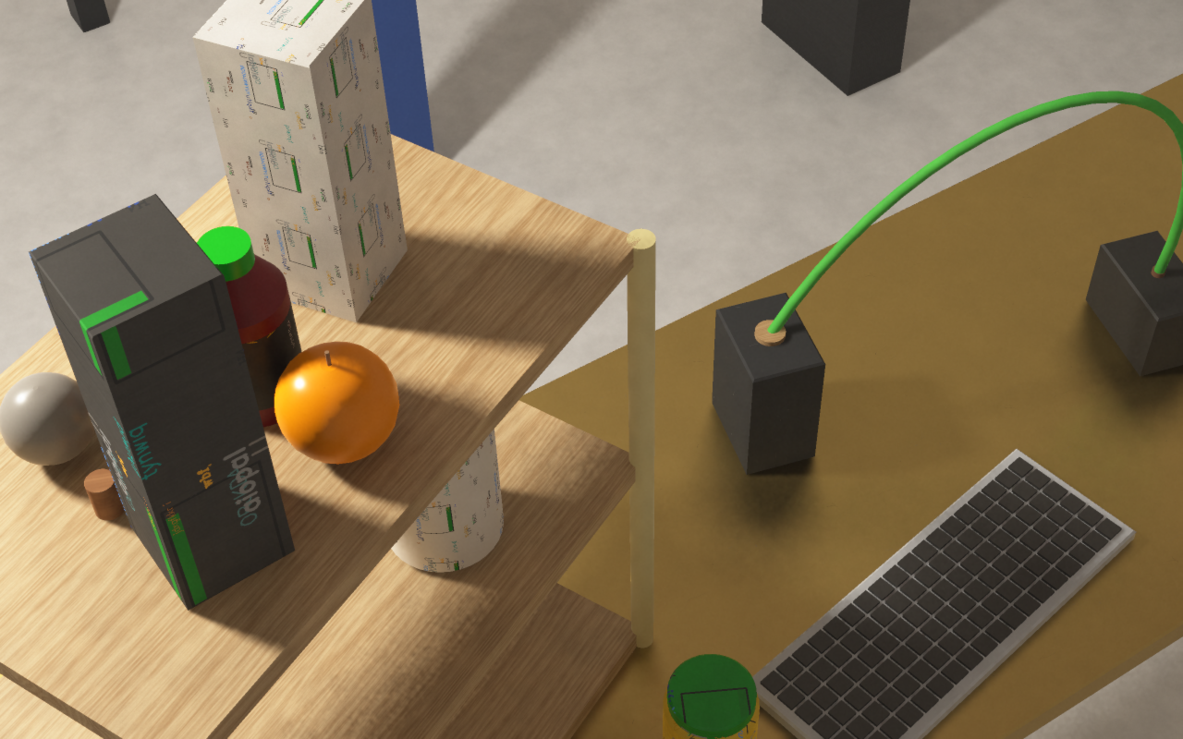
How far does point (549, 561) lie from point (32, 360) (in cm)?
37.9

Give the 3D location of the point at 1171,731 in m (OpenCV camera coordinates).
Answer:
(0.753, 0.470, 2.244)

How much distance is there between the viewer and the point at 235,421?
85.8cm

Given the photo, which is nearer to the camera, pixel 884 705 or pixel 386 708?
pixel 386 708

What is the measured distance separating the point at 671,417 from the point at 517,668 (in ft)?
1.030

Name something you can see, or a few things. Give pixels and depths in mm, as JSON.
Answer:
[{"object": "ball", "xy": [45, 419], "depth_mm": 961}, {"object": "keyboard", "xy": [943, 610], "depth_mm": 1452}]

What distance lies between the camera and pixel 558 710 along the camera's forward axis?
139.6cm

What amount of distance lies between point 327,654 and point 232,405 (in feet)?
1.206

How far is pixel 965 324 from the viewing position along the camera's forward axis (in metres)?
1.692

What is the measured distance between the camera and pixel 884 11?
3.008 m

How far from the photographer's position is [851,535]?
1527 mm

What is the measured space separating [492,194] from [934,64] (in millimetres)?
2184

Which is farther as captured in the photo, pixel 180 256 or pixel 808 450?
pixel 808 450

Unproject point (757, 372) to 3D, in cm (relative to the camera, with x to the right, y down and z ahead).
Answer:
(14.2, 0.3, 148.2)

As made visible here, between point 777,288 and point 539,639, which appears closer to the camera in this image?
point 539,639

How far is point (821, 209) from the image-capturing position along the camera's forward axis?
2.915 m

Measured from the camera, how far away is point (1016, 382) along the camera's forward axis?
1640 mm

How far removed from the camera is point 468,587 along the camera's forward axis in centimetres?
120.6
